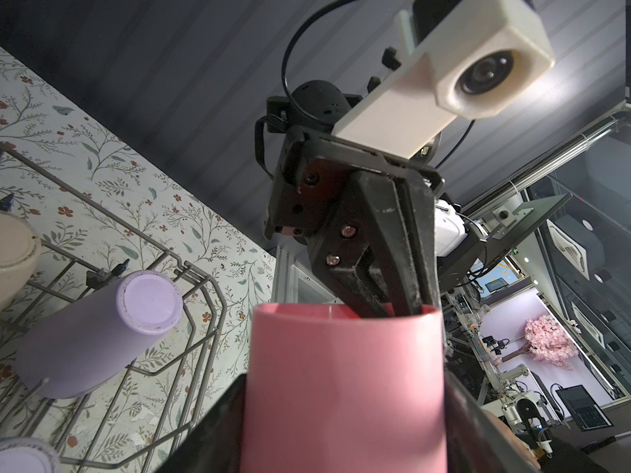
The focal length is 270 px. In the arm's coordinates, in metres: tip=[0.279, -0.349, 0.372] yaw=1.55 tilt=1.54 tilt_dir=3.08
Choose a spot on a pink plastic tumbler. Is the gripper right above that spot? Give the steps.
Pink plastic tumbler: at (344, 385)
Where the gripper would land: (340, 390)
Gap right in the picture ≈ -0.020 m
Gap up in the picture ≈ -0.015 m
Picture right, in the arm's axes = (cos(yaw), sin(yaw)) = (cos(1.55), sin(1.55)) = (0.021, 1.000)
Picture up, in the arm's axes = (-sin(yaw), cos(yaw)) = (-1.000, 0.021)
Move = gap right × picture right + gap up × picture up = -0.020 × (0.021, 1.000) + (-0.015) × (-1.000, 0.021) = (0.015, -0.020) m
New position = tip + move = (0.279, -0.349) + (0.015, -0.020) = (0.294, -0.369) m
Length of the move = √(0.015² + (-0.020)²) = 0.025 m
Lined up (within 0.02 m)? 0.025 ≥ 0.02, so no
